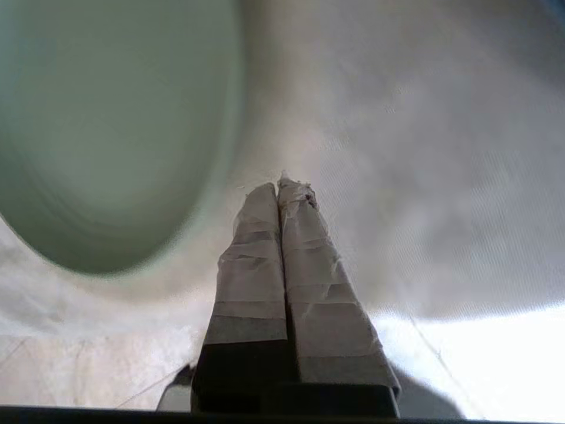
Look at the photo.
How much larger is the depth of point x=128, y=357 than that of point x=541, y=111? Around 83.6 centimeters, I think.
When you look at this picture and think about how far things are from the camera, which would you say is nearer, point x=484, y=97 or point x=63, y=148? Going with point x=484, y=97.
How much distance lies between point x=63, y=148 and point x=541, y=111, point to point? They're about 20.6 centimeters apart.
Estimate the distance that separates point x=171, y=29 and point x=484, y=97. My estimate is 11.4 centimeters.
